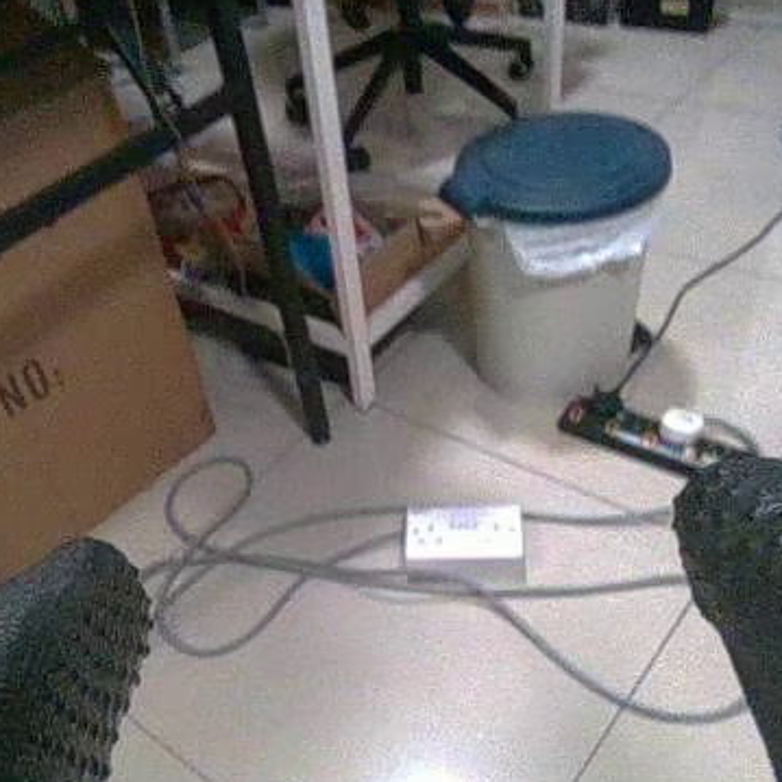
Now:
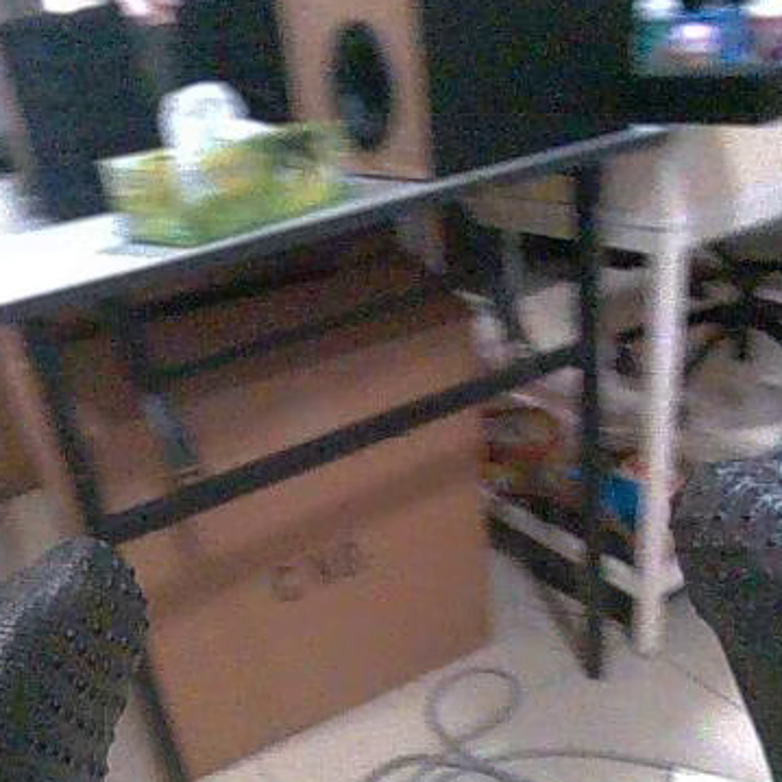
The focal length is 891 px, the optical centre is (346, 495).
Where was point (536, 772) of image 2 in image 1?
[282, 546]
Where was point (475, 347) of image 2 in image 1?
[119, 108]
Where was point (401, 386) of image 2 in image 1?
[42, 169]
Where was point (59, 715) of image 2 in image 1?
on the gripper
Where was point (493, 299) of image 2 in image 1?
[121, 46]
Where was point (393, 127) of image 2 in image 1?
out of view
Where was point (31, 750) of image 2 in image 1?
on the gripper
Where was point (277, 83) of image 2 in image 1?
out of view
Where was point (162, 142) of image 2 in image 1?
out of view
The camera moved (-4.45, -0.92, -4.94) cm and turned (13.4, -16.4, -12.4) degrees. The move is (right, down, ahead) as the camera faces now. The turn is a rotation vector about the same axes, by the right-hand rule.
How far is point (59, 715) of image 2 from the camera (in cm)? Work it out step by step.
Match in image 1: it moves with the camera, so can't triangulate
Estimated depth ≈ 7.9 cm
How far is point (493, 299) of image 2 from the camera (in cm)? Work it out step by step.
Match in image 1: (121, 46)
Lens distortion: small
Corrected for the turn = (121, 46) rotated by (-13.4, 16.4, 12.4) degrees = (457, 281)
Parallax in x = 457 − 493 = -36 px
Pixels from centre = 457 − 346 = 111 px
Depth = (focal length × move right − pixels from centre × move ahead) / parallax = (891 × (-4.45) − 111 × (-4.94)) / (-36) = (-3964.95 − (-548.34)) / (-36) = -3416.61 / (-36) = 94.9 cm
